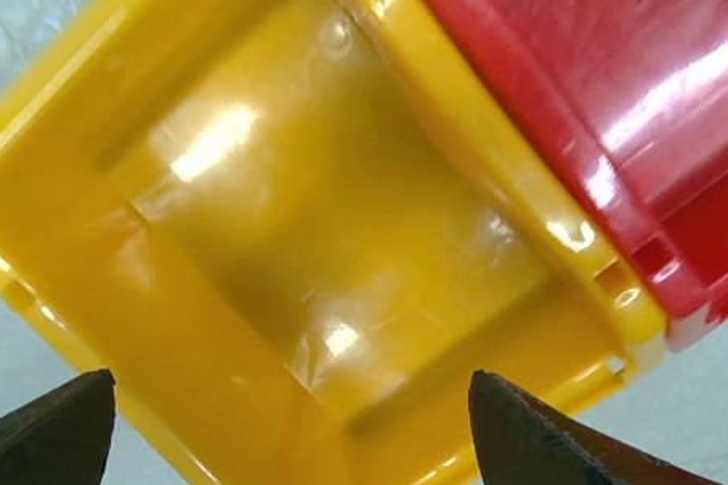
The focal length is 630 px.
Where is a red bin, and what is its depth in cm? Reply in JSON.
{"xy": [643, 24], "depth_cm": 19.5}
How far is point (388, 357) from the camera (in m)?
0.234
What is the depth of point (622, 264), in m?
0.140
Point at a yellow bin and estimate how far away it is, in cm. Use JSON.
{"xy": [252, 193], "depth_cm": 21.9}
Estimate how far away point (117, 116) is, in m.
0.180
